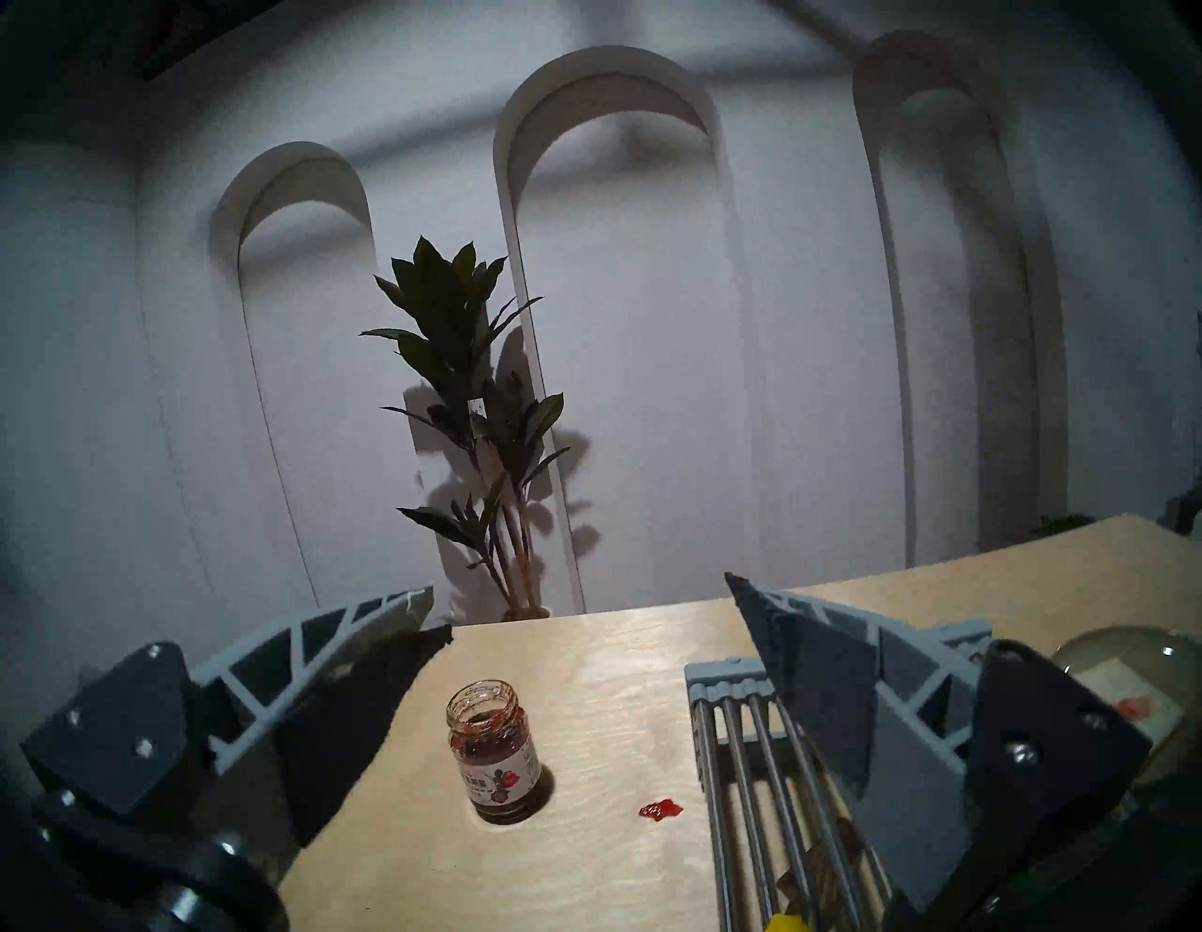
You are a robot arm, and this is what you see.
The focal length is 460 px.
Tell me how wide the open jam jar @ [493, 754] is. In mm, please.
53 millimetres
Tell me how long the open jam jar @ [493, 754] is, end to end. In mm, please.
100 millimetres
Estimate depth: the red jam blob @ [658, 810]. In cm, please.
28.9 centimetres
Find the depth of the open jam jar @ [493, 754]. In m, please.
0.283 metres
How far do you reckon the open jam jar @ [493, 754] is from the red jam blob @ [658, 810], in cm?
12.1 centimetres
